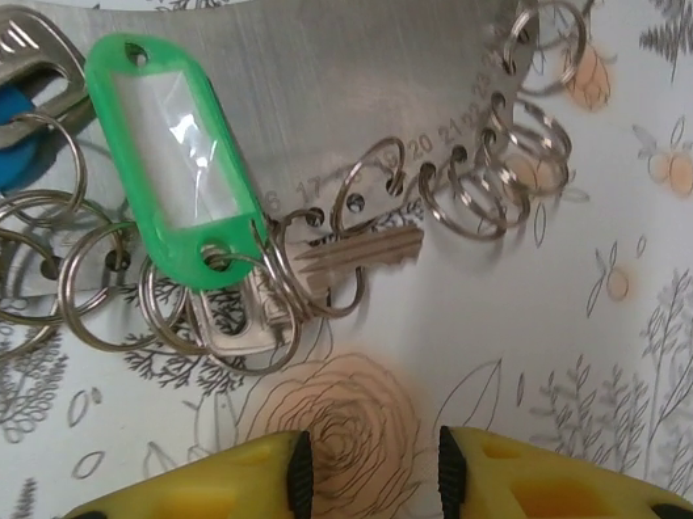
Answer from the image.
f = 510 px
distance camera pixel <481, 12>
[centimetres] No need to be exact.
13
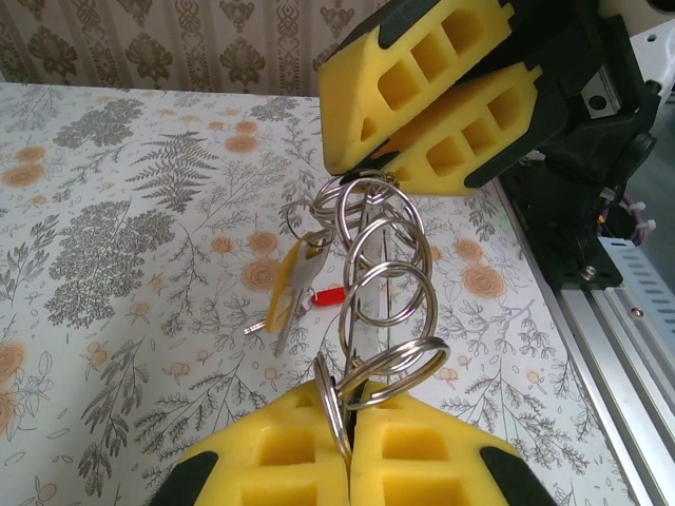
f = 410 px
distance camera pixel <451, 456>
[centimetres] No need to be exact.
6
